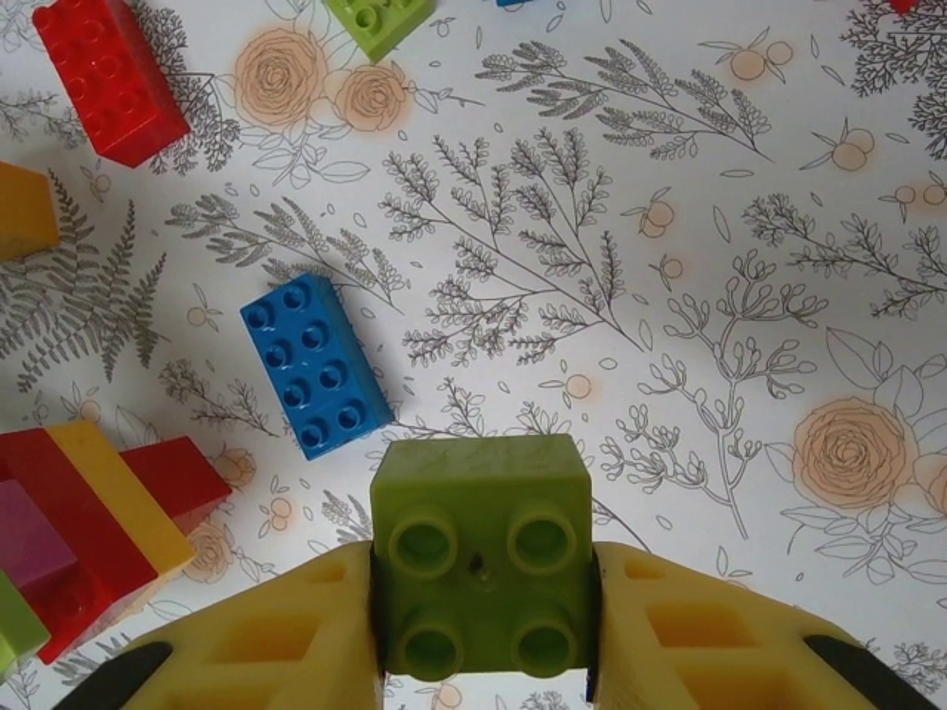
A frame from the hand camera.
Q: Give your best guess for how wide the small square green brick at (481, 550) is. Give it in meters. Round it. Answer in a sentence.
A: The physical width of the small square green brick at (481, 550) comes out to 0.03 m.
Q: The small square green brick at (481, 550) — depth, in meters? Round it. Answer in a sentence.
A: The distance between the camera and the small square green brick at (481, 550) comes out to 0.08 m.
